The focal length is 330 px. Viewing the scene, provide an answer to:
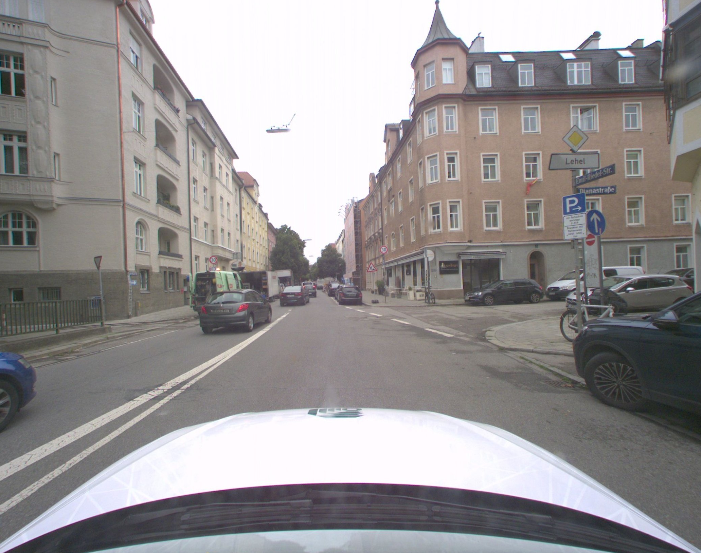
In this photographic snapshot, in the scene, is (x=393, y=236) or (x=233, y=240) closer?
(x=393, y=236)

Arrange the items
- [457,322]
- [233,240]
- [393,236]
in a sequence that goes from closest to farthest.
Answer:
[457,322] → [393,236] → [233,240]

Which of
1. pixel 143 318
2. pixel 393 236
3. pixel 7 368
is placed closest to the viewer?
pixel 7 368

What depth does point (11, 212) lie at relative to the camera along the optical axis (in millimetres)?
16221

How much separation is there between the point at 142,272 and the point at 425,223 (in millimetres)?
19631

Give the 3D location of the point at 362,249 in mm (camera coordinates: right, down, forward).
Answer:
(2107, -4726, 59987)

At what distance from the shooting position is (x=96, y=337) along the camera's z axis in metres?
10.3

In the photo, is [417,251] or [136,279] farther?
[417,251]

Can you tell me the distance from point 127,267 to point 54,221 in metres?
4.08

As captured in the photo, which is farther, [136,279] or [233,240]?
[233,240]

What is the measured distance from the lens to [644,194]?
24854 millimetres

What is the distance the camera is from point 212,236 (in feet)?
112

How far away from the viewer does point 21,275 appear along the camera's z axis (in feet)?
52.8

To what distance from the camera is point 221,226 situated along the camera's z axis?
3568 centimetres

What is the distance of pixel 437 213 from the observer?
90.9ft

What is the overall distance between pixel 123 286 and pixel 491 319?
18.9 m

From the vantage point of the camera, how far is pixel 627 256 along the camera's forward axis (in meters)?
24.7

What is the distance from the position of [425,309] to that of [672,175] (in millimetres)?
10451

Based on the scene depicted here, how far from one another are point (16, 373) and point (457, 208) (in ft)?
78.2

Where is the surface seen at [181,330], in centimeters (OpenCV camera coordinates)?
(-650, 203, 1221)

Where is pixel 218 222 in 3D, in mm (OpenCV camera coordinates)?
(-14113, -5733, 34460)

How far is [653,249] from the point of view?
2484 centimetres

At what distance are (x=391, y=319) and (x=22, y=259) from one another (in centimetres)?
1912
